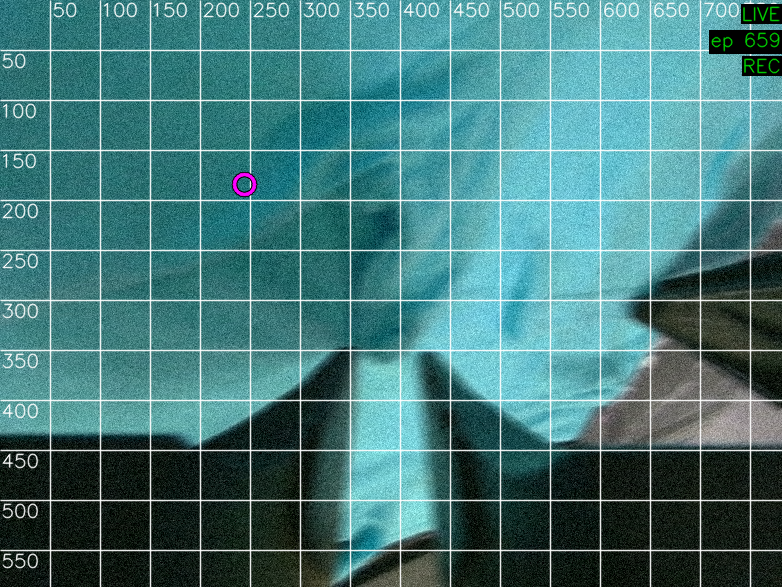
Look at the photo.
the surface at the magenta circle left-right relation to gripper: left
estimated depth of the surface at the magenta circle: 99 mm
